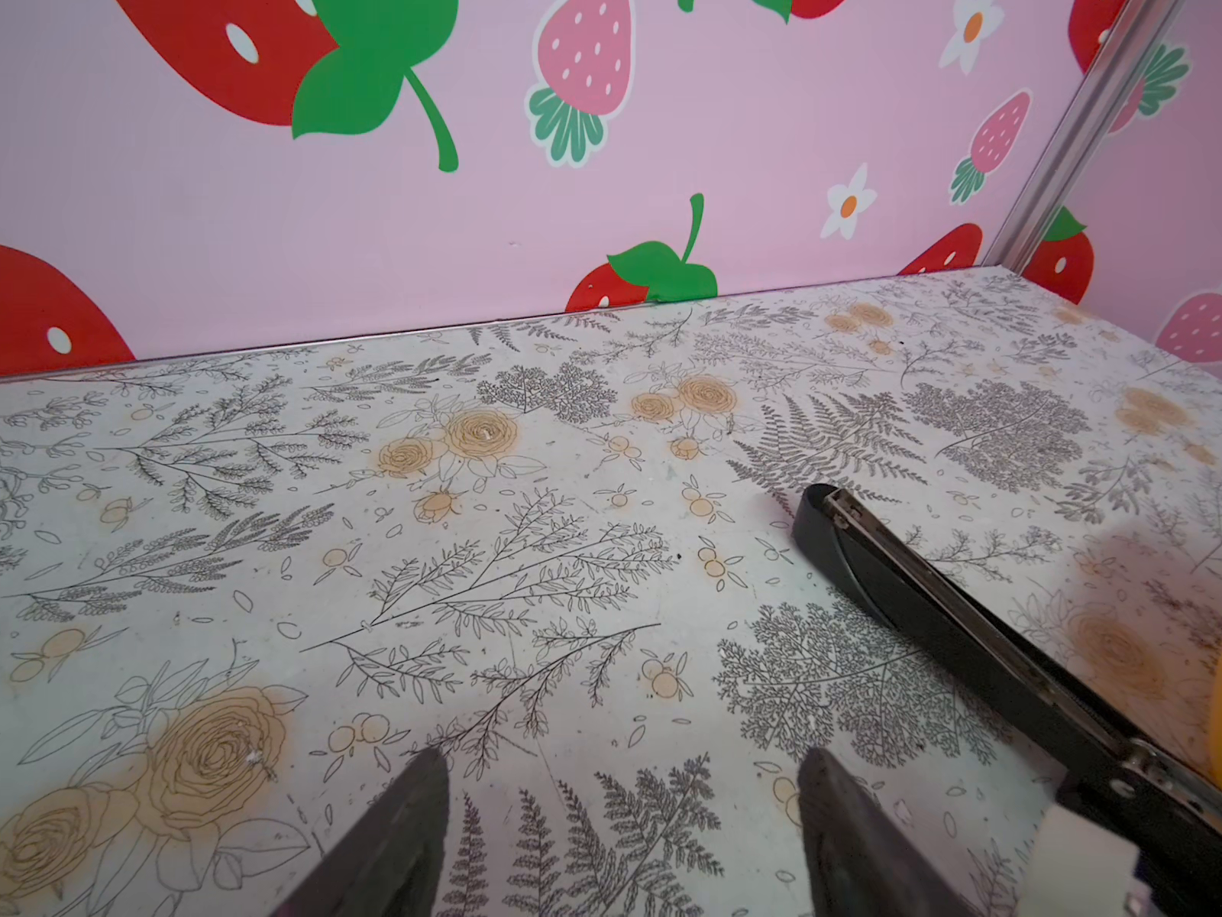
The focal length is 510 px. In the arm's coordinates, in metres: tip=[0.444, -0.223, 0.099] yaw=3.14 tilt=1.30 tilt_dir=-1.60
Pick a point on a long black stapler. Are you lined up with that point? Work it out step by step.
Long black stapler: pixel (947, 620)
Going straight down, the gripper lands at: (599, 899)
Error right in the image: about 0.136 m
Error up in the image: about 0.079 m
Image right, in the arm's axes = (cos(yaw), sin(yaw)) = (cos(3.14), sin(3.14)) = (-1.000, 0.002)
Image up, in the arm's axes = (-sin(yaw), cos(yaw)) = (-0.002, -1.000)
Move = error right * image right + error up * image up = 0.136 * (-1.000, 0.002) + 0.079 * (-0.002, -1.000) = (-0.136, -0.079) m
New position = tip + move = (0.444, -0.223) + (-0.136, -0.079) = (0.308, -0.302) m
Length of the move = sqrt((-0.136)^2 + (-0.079)^2) = 0.157 m
Lined up (within 0.02 m)? 0.157 >= 0.02, so no
